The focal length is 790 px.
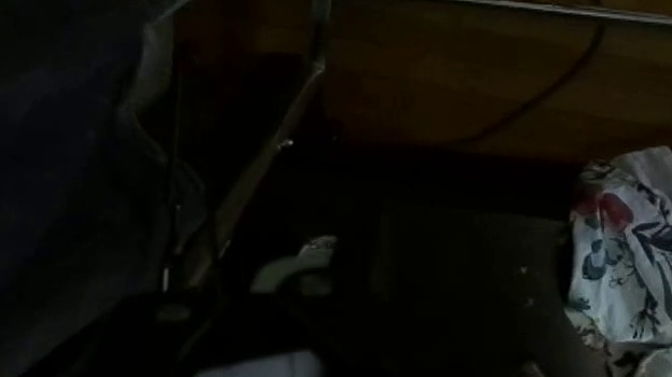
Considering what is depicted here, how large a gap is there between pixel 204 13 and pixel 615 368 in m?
0.780

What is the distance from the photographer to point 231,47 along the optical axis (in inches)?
48.53

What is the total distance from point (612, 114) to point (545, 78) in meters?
0.120

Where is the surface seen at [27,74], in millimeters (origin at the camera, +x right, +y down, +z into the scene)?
(-157, -60, 435)

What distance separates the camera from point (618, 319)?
76.3cm

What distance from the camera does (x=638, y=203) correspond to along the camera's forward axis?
2.512 ft

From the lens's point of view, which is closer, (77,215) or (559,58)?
(77,215)

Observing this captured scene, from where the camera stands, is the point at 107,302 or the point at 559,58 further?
the point at 559,58

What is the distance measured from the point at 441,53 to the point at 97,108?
719 mm

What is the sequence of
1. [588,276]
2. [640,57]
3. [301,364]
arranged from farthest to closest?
[640,57] → [588,276] → [301,364]

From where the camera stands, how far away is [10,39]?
0.434 m

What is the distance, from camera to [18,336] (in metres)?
0.437

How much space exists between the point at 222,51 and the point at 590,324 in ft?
2.351

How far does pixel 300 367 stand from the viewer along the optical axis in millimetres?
114

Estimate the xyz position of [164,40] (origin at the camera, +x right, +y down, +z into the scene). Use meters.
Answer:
(-0.240, -0.213, 1.160)

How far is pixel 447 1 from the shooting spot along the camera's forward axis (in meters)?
1.048

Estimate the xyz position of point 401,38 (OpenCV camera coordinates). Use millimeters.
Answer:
(98, -224, 1164)

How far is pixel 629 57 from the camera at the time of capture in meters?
1.113

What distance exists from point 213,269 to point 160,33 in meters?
0.566

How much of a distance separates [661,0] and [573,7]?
0.554 ft

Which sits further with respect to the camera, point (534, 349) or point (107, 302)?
point (534, 349)

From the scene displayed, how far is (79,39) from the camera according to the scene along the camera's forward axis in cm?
48.5

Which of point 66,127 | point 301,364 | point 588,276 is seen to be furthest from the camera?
point 588,276
